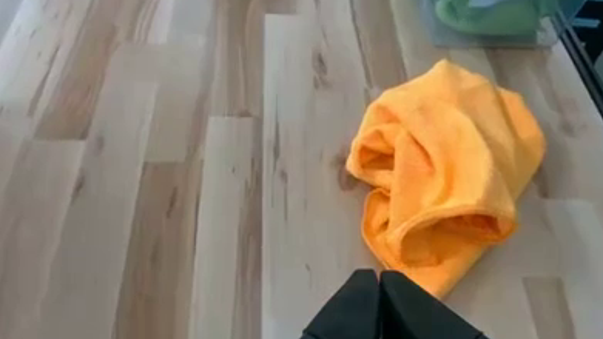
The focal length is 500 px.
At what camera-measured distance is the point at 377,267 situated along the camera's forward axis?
1.108ft

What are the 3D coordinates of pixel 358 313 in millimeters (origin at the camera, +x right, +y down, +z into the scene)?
(9, 23, 78)

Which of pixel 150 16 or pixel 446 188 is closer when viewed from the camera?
pixel 446 188

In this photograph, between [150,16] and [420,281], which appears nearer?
[420,281]

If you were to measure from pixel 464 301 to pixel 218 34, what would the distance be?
325 millimetres

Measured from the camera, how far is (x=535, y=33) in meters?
0.502

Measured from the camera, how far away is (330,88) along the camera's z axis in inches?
17.71

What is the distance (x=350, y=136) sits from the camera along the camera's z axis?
1.360ft

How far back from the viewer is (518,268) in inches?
13.57

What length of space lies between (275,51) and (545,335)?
1.081 ft

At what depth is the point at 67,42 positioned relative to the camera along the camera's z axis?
460mm

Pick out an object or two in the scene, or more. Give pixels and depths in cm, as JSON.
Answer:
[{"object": "loose orange towel", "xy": [448, 181], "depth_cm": 34.9}]

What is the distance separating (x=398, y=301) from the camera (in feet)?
0.274

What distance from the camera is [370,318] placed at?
0.253 feet

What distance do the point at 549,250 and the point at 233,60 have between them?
31.0 cm

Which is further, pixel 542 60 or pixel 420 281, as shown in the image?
pixel 542 60

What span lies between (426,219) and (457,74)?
0.526ft

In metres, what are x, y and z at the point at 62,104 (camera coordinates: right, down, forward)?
(-0.188, -0.051, 0.413)
